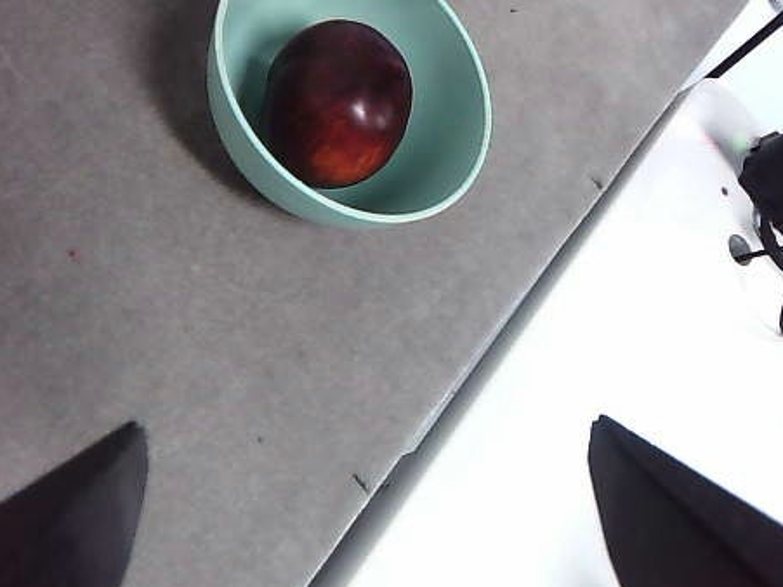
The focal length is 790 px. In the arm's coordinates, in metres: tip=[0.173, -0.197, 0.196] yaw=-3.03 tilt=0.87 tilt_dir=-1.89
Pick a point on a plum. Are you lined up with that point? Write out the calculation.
Plum: pixel (337, 101)
Where the gripper would land if lowered straight down: (145, 525)
Gap right in the image ≈ 0.044 m
Gap up in the image ≈ 0.147 m
Image right, in the arm's axes = (cos(yaw), sin(yaw)) = (cos(-3.03), sin(-3.03)) = (-0.994, -0.111)
Image up, in the arm's axes = (-sin(yaw), cos(yaw)) = (0.111, -0.994)
Move = gap right × image right + gap up × image up = 0.044 × (-0.994, -0.111) + 0.147 × (0.111, -0.994) = (-0.027, -0.151) m
New position = tip + move = (0.173, -0.197) + (-0.027, -0.151) = (0.146, -0.348) m
Distance to move = √((-0.027)² + (-0.151)²) = 0.153 m
Lined up (within 0.02 m)? 0.153 ≥ 0.02, so no
